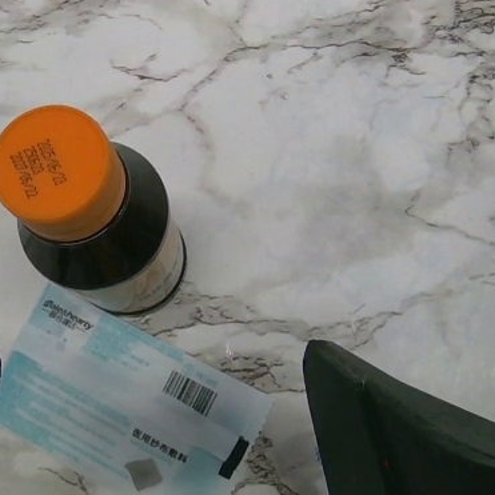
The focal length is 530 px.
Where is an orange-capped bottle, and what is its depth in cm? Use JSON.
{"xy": [87, 200], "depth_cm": 11.5}
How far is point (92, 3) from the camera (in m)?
0.237
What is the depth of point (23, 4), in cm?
24.1
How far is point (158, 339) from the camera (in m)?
0.203
